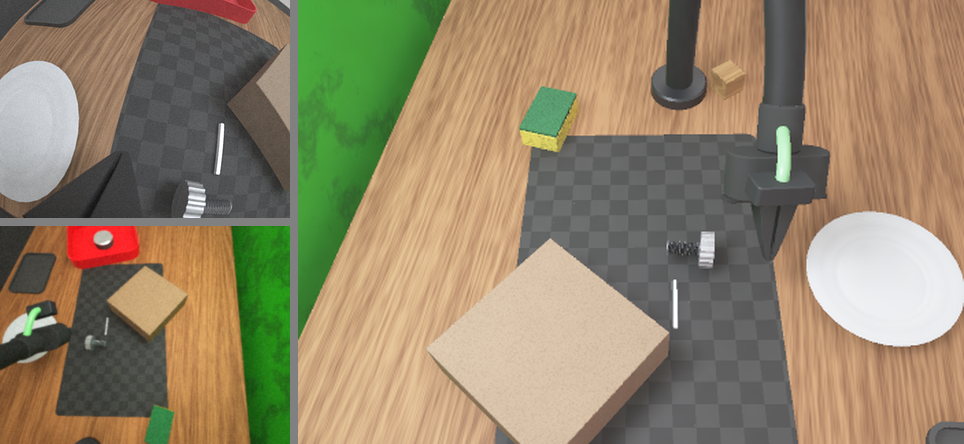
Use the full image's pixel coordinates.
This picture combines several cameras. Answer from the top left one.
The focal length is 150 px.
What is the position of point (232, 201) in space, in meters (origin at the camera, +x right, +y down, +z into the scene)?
(0.114, 0.125, 0.154)

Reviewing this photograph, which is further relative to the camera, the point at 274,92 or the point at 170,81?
the point at 170,81

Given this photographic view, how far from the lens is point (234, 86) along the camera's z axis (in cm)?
21.6

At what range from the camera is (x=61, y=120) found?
0.167 meters

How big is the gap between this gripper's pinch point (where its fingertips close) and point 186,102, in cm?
12.0

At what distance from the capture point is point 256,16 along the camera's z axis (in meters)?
0.324

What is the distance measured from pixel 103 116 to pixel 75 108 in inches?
1.43

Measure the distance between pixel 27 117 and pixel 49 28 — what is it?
176 mm

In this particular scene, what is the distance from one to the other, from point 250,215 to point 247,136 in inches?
4.76

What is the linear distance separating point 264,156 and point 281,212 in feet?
0.390

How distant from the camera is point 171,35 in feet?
0.785

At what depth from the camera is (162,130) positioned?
18.2 centimetres

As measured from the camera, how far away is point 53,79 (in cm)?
18.2

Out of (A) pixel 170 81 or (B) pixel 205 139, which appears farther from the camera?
(A) pixel 170 81

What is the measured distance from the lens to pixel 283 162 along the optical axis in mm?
146

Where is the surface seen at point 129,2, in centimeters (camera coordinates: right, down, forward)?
(-3.7, -22.2, 26.9)

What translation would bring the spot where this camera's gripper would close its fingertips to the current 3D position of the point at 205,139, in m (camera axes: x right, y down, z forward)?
(0.094, 0.004, 0.070)

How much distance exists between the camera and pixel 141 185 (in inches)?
6.25

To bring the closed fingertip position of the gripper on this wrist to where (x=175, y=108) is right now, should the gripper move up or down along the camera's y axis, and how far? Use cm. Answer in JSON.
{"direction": "up", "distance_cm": 3.6}

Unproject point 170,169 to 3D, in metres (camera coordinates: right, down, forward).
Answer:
(0.028, 0.070, 0.167)

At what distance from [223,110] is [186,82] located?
67 millimetres

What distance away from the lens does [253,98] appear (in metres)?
0.153

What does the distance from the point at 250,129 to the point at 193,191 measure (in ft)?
0.428
